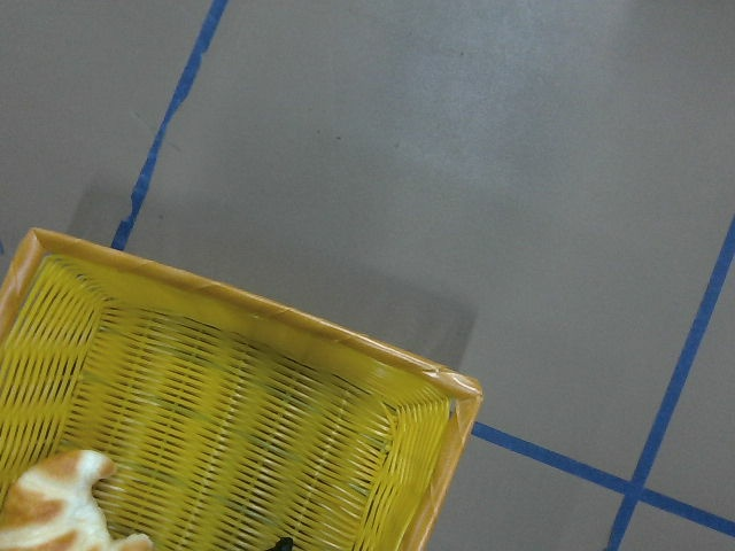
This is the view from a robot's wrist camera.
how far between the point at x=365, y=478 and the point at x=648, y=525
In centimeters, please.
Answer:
20.2
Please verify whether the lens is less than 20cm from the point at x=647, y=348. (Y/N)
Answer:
N
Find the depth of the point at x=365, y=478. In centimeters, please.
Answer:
36.1
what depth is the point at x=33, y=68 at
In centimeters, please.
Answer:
37.9
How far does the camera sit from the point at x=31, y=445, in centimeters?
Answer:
34.0
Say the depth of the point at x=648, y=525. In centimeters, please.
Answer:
37.1
